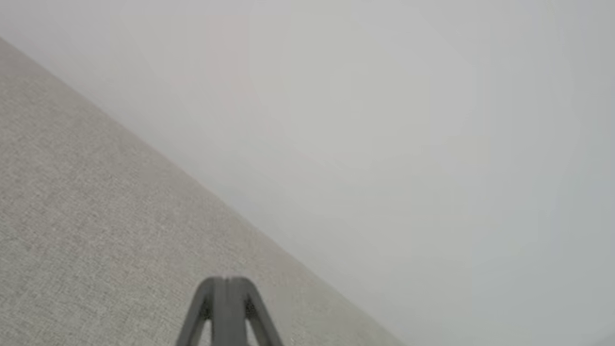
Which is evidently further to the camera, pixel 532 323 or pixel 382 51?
pixel 532 323

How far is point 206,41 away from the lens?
22.44 inches

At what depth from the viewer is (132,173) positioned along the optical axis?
36.2cm

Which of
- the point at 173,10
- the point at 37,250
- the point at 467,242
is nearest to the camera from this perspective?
the point at 37,250

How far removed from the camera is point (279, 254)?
0.428 metres

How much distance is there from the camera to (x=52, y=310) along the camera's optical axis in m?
0.213

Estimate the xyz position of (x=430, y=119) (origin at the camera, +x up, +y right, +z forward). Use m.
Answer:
(0.067, 0.152, 0.631)

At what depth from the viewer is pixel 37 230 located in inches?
9.62

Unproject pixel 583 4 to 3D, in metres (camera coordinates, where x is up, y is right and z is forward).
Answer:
(0.185, 0.301, 0.582)

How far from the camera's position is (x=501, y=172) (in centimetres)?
67.2

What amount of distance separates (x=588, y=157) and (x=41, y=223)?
0.668 m

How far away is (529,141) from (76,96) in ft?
1.810

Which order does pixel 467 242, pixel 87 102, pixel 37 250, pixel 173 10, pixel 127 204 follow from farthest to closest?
1. pixel 467 242
2. pixel 173 10
3. pixel 87 102
4. pixel 127 204
5. pixel 37 250

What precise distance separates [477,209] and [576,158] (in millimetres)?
135

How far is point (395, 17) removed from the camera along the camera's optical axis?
1.881 feet

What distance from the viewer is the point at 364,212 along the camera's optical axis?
0.687 meters

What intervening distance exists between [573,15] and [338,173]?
315 millimetres

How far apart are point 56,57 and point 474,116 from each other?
1.741 ft

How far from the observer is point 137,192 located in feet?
1.132

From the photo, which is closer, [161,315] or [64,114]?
[161,315]

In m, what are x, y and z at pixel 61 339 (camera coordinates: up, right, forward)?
(-0.080, -0.118, 0.204)

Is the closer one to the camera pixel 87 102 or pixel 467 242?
pixel 87 102

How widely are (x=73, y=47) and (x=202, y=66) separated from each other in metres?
0.162
